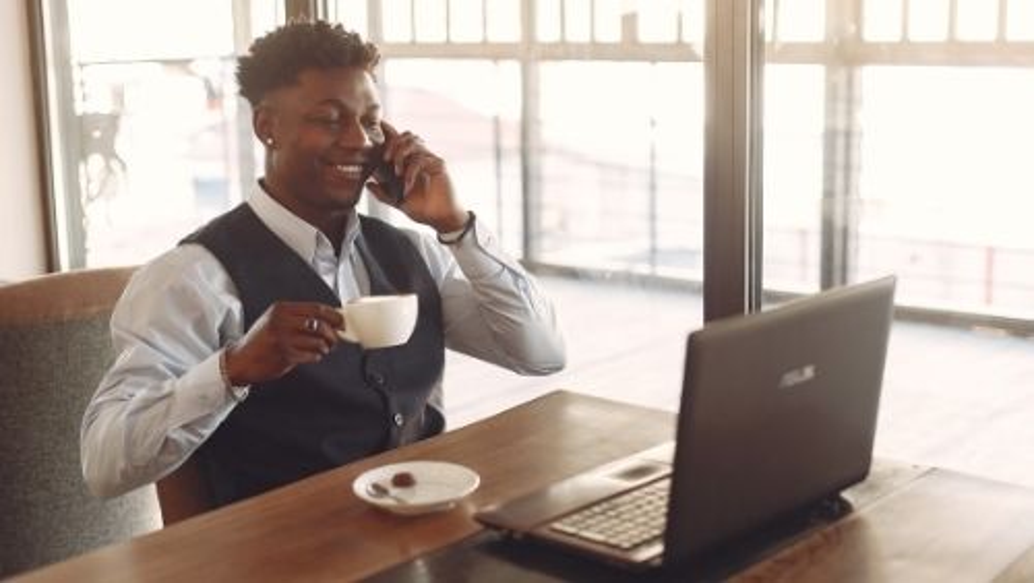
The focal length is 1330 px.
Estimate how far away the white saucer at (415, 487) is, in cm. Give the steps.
Edges: (351, 486), (479, 486)
Actual size: about 15.6 cm
Size in pixels = 479 - 351 = 128 px
Distance = focal length * actual size / size in pixels = 1330 * 15.6 / 128 = 162.1 cm
